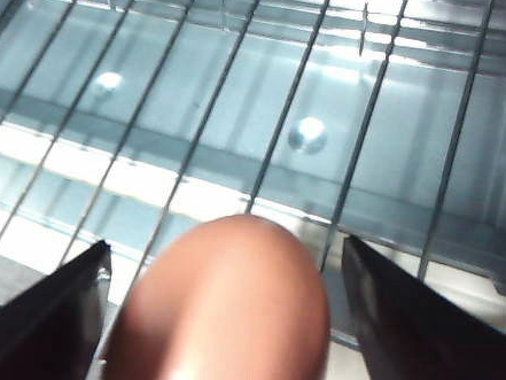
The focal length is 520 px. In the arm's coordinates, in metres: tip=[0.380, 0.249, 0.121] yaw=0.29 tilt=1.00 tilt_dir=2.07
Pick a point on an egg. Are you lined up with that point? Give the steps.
Egg: pixel (217, 317)
Where the gripper would land if it went straight down: (230, 254)
Offset right in the image ≈ 0.003 m
Offset up in the image ≈ -0.020 m
Image right, in the arm's axes = (cos(yaw), sin(yaw)) = (cos(0.29), sin(0.29)) = (0.958, 0.286)
Image up, in the arm's axes = (-sin(yaw), cos(yaw)) = (-0.286, 0.958)
Move = offset right * image right + offset up * image up = 0.003 * (0.958, 0.286) + (-0.020) * (-0.286, 0.958) = (0.009, -0.018) m
New position = tip + move = (0.380, 0.249) + (0.009, -0.018) = (0.389, 0.231) m
Length of the move = sqrt(0.009^2 + (-0.018)^2) = 0.02012 m
Lined up (within 0.02 m)? 0.02012 >= 0.02, so no
